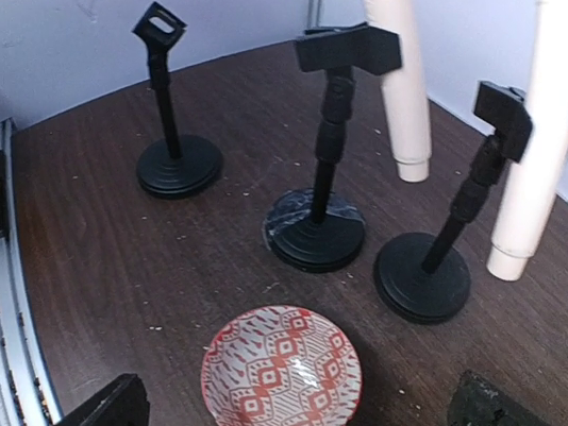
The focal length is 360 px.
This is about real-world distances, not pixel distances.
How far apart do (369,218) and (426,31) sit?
0.422 meters

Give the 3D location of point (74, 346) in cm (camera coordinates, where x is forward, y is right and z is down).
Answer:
(29.6, -20.4, 13.1)

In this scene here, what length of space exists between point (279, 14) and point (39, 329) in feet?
2.558

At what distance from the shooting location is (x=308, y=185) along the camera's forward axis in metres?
0.452

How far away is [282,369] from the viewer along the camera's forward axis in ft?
0.953

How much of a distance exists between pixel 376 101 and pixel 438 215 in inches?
10.28

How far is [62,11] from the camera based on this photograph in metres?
0.485

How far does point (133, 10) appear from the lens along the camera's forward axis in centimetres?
56.5

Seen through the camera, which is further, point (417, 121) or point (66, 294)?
point (66, 294)

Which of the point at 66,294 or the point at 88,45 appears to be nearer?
the point at 66,294

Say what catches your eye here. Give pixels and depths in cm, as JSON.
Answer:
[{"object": "red dish", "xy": [281, 378], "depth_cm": 28.6}]

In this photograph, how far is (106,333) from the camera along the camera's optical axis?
31.0 centimetres

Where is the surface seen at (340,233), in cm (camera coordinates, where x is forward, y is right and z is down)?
(37.8, 6.0, 2.1)

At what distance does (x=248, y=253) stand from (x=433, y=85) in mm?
506

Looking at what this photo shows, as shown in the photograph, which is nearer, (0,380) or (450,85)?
(0,380)

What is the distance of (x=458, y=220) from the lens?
0.917ft

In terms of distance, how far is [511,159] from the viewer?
0.183 meters

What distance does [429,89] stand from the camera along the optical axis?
2.163 ft
